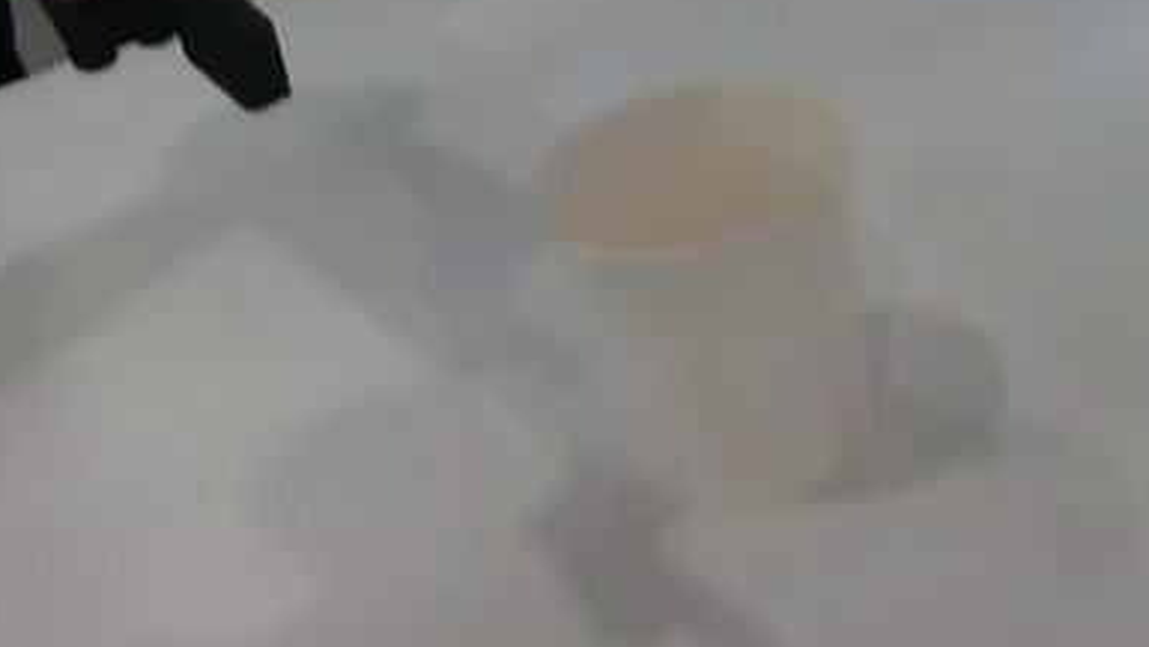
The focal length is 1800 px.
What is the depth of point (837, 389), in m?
0.411
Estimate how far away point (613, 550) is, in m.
0.413
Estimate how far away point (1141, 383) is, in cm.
42.8
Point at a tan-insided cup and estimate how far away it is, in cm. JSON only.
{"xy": [702, 204], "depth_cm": 43.4}
